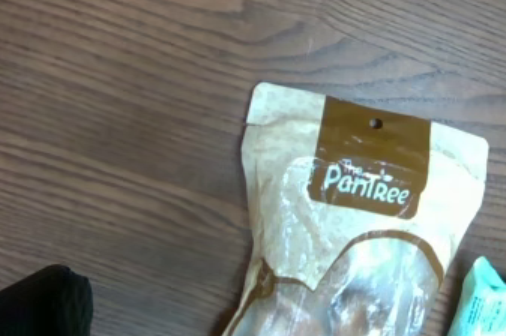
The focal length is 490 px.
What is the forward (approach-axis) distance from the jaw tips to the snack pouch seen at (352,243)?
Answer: 15.2 centimeters.
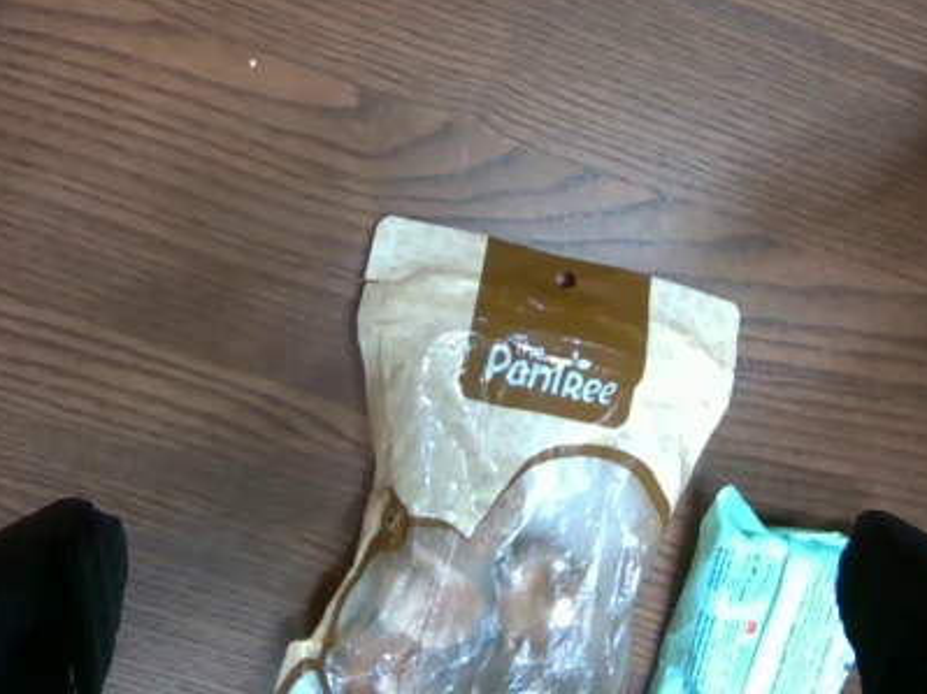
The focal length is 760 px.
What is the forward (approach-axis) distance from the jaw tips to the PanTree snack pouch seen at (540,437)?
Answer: 15.7 centimeters.
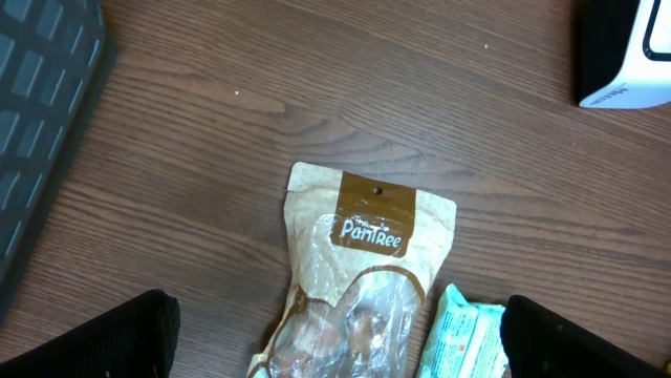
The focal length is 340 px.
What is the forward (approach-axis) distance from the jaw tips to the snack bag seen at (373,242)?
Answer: 16.5 centimeters.
